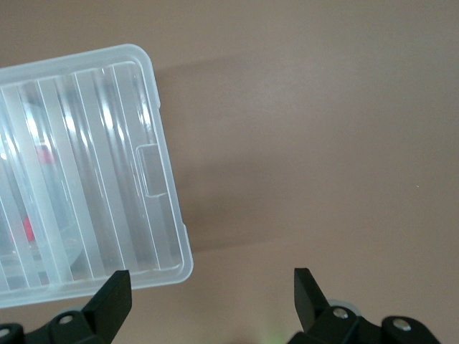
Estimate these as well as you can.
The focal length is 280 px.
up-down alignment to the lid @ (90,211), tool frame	2.0 in down
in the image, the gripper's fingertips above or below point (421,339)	above
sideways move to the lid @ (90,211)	9.7 in left
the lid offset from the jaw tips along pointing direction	13.5 in
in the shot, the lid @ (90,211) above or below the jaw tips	above
